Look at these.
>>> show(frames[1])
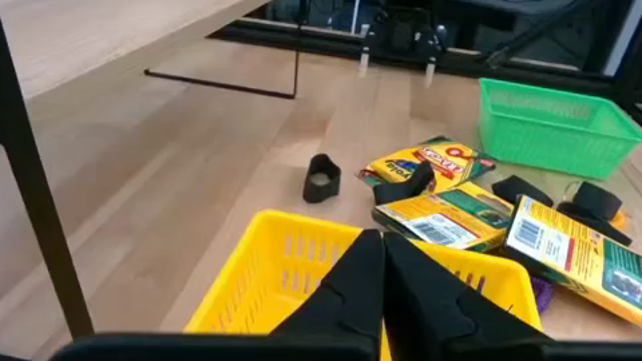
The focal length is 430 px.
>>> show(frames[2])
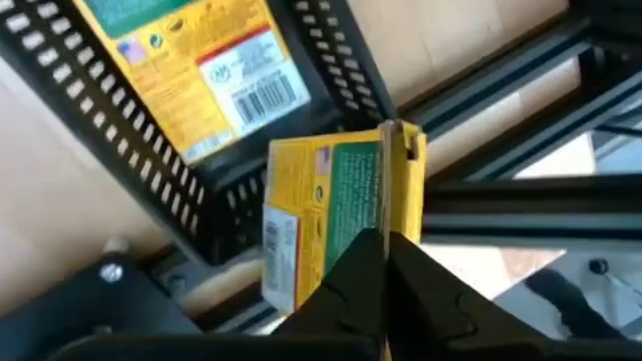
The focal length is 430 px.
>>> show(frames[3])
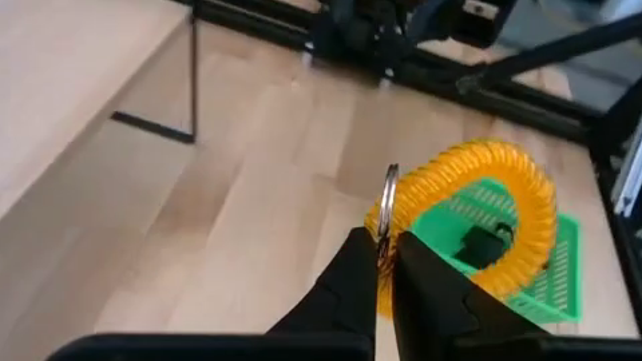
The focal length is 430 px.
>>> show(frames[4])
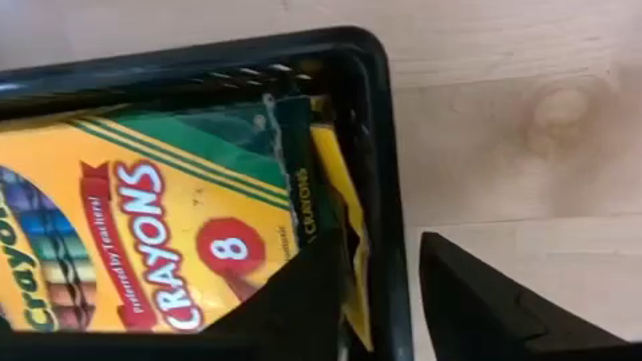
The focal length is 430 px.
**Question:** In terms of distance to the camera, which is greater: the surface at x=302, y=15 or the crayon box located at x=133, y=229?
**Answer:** the surface at x=302, y=15

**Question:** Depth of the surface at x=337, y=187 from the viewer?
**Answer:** 102 mm

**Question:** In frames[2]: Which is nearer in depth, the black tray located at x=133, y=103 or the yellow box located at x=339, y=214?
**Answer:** the yellow box

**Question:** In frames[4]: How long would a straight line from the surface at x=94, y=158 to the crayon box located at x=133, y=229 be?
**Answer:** 20 mm

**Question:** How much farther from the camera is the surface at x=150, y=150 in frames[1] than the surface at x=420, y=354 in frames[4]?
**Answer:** 211 mm

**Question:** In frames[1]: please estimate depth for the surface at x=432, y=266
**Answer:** 83 mm

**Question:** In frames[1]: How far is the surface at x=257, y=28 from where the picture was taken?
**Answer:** 752 mm

